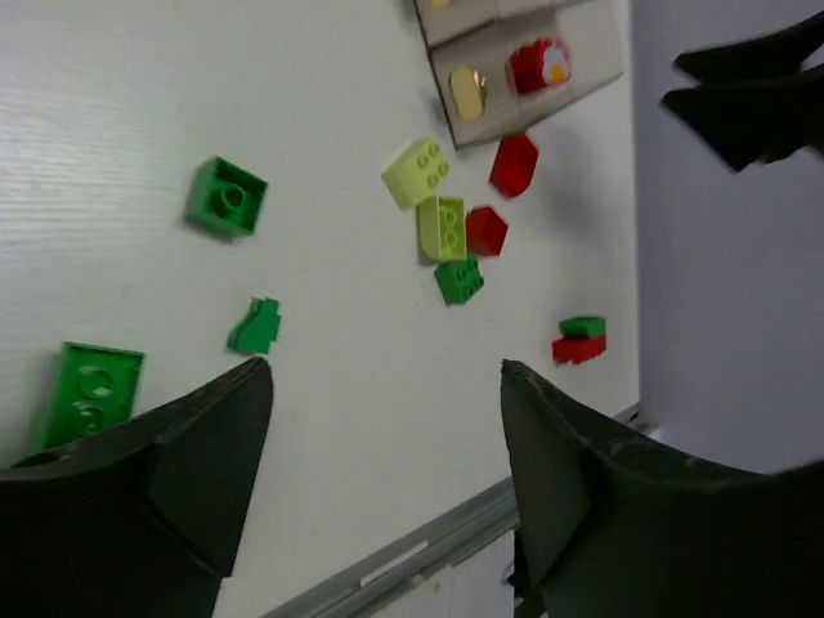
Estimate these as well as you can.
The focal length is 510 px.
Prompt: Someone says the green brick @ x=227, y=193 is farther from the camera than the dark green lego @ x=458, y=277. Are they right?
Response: no

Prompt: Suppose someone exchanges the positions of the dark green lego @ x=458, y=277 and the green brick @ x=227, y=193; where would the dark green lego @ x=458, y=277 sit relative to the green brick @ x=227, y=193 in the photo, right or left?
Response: left

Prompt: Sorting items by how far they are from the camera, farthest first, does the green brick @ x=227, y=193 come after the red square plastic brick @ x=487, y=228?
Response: yes

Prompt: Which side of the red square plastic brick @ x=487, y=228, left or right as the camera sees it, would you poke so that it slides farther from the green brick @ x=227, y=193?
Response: left

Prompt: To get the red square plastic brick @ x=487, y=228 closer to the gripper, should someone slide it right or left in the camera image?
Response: left

